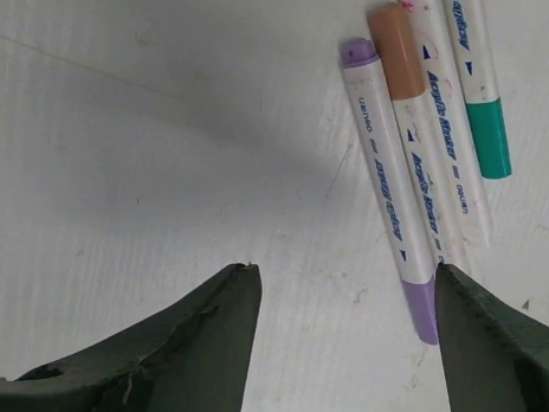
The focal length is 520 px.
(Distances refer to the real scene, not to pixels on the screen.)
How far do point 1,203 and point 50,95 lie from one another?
0.039 metres

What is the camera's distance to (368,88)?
174 millimetres

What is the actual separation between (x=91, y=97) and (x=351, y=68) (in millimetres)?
85

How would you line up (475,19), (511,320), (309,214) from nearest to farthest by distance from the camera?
(511,320), (475,19), (309,214)

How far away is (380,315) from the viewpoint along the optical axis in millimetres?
208

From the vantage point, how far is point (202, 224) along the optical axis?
18.9 centimetres

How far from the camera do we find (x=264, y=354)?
0.207 m

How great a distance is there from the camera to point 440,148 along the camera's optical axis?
0.183 m

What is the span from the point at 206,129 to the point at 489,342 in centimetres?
12.2

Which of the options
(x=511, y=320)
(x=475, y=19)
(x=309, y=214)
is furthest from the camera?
(x=309, y=214)

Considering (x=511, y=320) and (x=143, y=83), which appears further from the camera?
(x=143, y=83)

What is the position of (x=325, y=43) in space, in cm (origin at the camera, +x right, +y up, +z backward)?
(1.8, 5.5, -17.5)

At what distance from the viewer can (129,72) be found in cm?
17.3

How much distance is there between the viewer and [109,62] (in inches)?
6.75

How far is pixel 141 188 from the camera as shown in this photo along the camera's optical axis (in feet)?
0.604

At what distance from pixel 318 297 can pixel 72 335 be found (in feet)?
0.297

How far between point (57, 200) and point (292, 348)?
0.334ft

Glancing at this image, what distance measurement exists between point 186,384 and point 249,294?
1.98 inches

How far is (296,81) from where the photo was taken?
0.178 metres

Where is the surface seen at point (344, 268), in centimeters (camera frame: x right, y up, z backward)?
(2.8, -2.4, -20.0)

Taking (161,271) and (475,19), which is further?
(161,271)

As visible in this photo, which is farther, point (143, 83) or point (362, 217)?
point (362, 217)

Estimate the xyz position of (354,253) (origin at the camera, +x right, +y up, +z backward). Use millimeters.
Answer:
(32, -19, -199)
